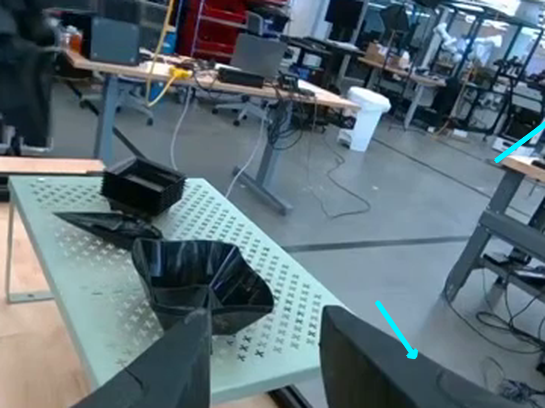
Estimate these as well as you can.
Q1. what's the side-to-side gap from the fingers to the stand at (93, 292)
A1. Left by 9.9 centimeters

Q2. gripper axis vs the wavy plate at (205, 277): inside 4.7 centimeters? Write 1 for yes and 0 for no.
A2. 0

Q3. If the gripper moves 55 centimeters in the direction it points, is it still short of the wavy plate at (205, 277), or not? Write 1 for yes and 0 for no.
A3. 0

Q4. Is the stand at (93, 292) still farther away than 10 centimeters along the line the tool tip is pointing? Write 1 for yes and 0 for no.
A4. 1

